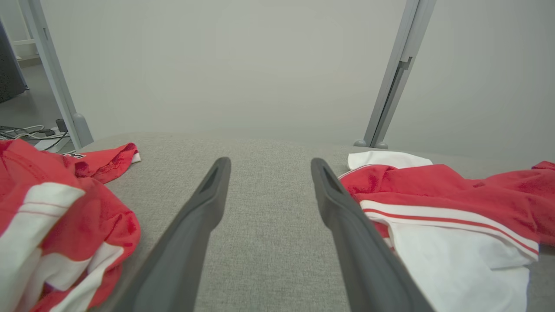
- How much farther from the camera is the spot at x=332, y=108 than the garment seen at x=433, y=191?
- 423 mm
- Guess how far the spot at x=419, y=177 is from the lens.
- 226 mm
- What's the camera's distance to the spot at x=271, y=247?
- 192 mm
